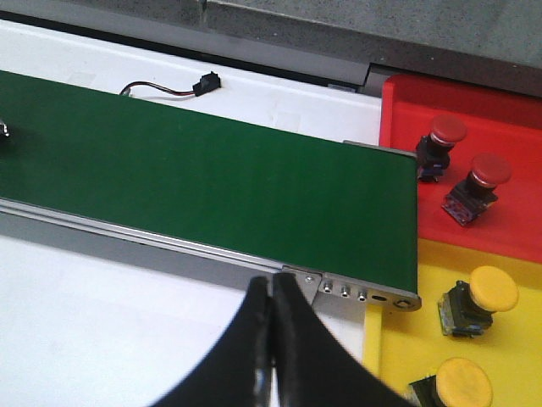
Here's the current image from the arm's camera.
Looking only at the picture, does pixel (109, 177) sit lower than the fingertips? no
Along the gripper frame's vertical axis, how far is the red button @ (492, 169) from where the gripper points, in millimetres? down 49 mm
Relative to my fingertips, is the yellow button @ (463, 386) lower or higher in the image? lower
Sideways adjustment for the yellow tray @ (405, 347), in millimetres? right 118 mm
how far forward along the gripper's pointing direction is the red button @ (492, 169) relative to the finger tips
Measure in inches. 11.5 in
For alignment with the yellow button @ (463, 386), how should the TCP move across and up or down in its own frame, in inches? right 5.1 in; down 6.0 in
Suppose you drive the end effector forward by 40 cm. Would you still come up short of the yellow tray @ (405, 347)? no
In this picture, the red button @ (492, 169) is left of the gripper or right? right
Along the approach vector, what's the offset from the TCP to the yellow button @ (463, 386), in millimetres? 125 mm
